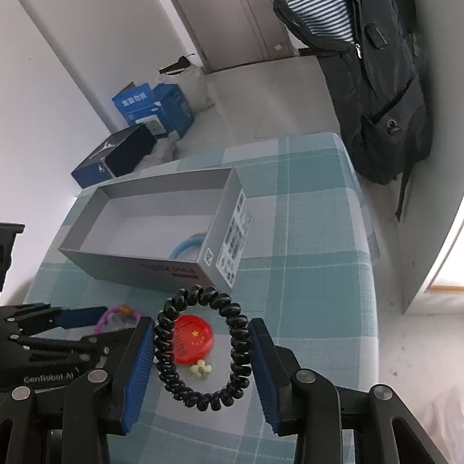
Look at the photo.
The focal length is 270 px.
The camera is 18.9 centimetres above the table.
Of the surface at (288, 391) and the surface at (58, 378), the surface at (288, 391) is higher.
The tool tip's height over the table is 7.3 centimetres.
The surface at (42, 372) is 9.4 centimetres above the table.
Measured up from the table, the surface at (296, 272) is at 0.0 centimetres.
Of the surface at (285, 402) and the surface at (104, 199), the surface at (285, 402) is higher.
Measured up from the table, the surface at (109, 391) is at 12.4 centimetres.
